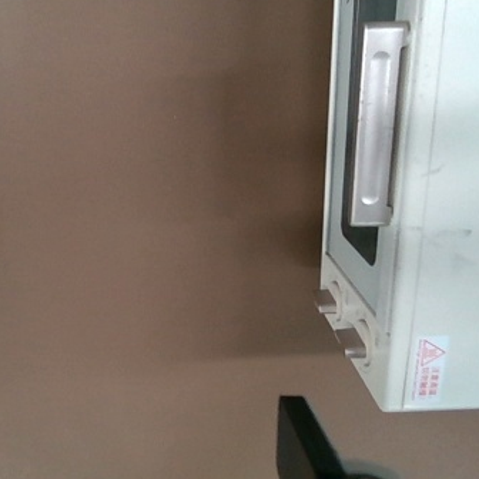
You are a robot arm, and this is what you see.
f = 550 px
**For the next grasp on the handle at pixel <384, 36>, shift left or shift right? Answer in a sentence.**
For alignment with the handle at pixel <384, 36>, the direction of travel is right.

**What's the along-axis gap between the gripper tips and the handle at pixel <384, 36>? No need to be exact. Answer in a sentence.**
Along the tool axis, the handle at pixel <384, 36> sits beyond the tool tip by 20 centimetres.

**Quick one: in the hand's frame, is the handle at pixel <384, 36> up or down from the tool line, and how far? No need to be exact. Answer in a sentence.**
The gripper's vertical error to the handle at pixel <384, 36>, expressed in its own frame, is 13 centimetres up.

